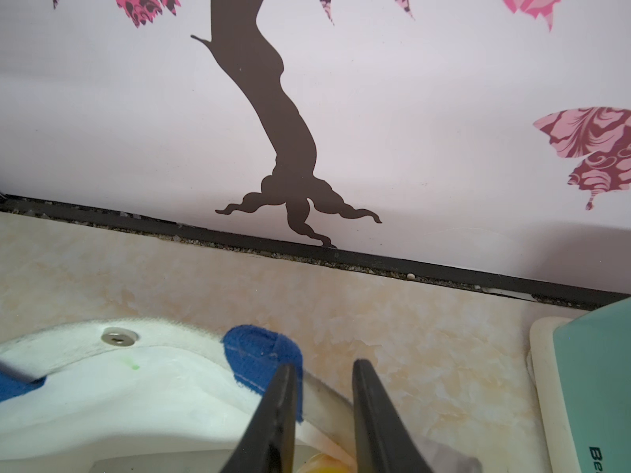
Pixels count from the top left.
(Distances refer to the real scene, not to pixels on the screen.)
What's the length of the vector from the spot at pixel x=44, y=447 to the spot at pixel x=40, y=124? Round it.
Answer: ~14 inches
Any idea how far the spot at pixel x=536, y=37 is from the spot at pixel x=585, y=458? Round it.
Answer: Looks like 13 inches.
nearer the camera? the spot at pixel x=585, y=458 or the spot at pixel x=536, y=37
Answer: Closer: the spot at pixel x=536, y=37
What is the distance between the camera and the spot at pixel x=40, y=124? Round it.
Answer: It's 14 inches away.
What's the distance to the spot at pixel x=44, y=447 from the camera position? Round it.
Answer: The spot at pixel x=44, y=447 sits about 8 inches away.
Guess how far the spot at pixel x=536, y=145 is from the lens. Round it.
Answer: About 10 inches.
What's the range from the camera to the spot at pixel x=149, y=81? Round it.
Answer: It's 11 inches away.
